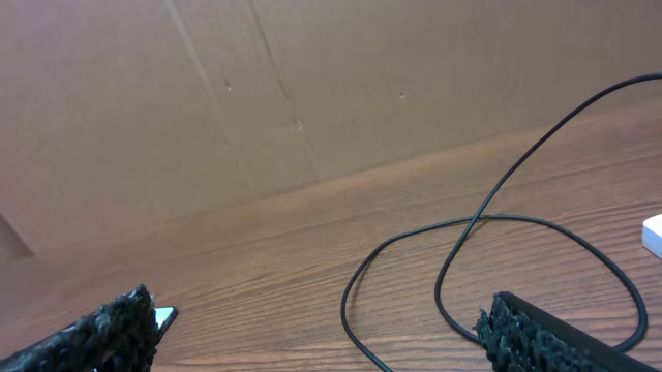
Operator: If we only count the gripper's forward direction, how far is the white adapter at pixel x=652, y=233 from the fingertips?
Robot: 16.7 centimetres
Operator: Before grasping the white adapter at pixel x=652, y=233, does the gripper need to go left? (yes/no)
Robot: no
